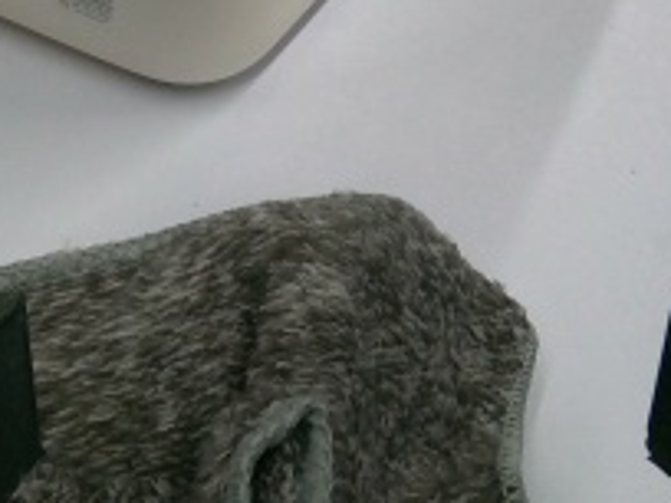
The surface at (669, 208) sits 23cm from the camera.
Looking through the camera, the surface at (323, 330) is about 13cm away.
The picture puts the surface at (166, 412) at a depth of 14cm.
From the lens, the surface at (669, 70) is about 26cm away.
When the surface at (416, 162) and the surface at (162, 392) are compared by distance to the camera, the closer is the surface at (162, 392).
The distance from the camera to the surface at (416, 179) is 22cm.
